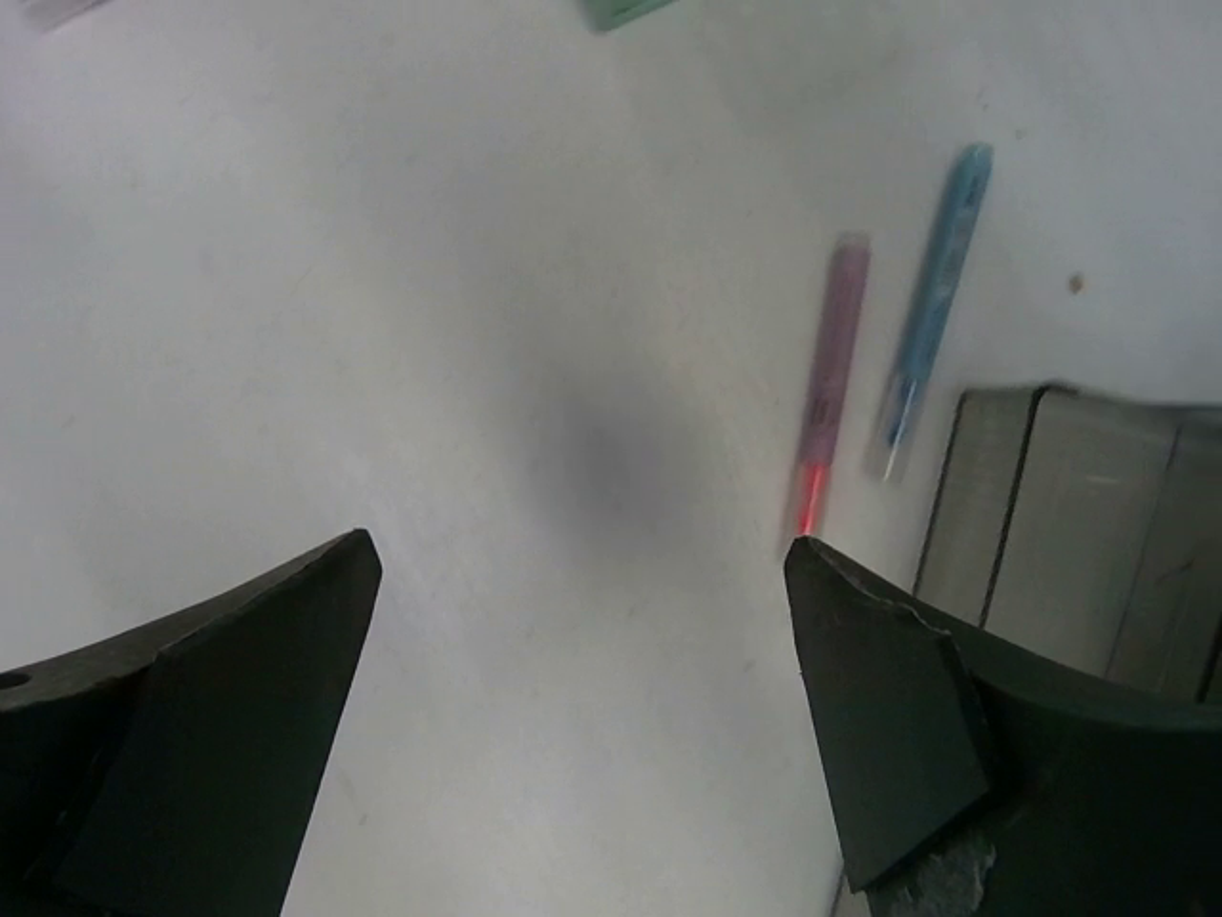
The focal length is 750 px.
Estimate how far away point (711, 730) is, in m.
0.279
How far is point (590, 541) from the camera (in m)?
0.272
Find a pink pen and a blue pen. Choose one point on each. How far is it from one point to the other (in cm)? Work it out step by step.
Pink pen: at (850, 262), depth ≈ 25.9 cm
Blue pen: at (969, 180), depth ≈ 25.3 cm
Gap across the image ≈ 4.7 cm
Depth gap = 25.9 − 25.3 = 0.6 cm
Total distance = √(gap across the image² + depth gap²) = √(4.7² + 0.6²) = 4.7 cm
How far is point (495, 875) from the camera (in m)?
0.286
